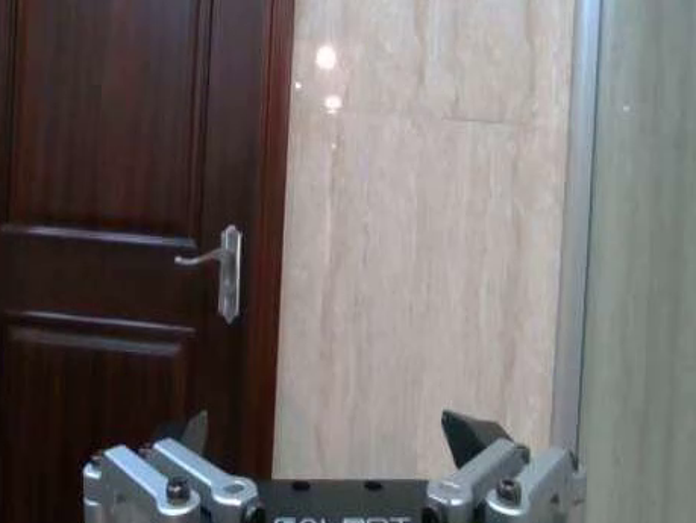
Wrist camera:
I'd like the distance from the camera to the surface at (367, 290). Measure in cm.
92.1 centimetres.
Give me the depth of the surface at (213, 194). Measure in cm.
100.7 centimetres.
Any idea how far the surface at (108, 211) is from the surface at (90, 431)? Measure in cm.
35.5 centimetres.
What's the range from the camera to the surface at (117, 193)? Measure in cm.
100.0 centimetres.
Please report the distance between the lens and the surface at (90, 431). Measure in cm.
99.6 centimetres.
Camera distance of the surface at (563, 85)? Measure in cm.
94.1 centimetres.
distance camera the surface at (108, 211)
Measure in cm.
99.9 centimetres.
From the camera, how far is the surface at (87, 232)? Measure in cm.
99.6 centimetres.
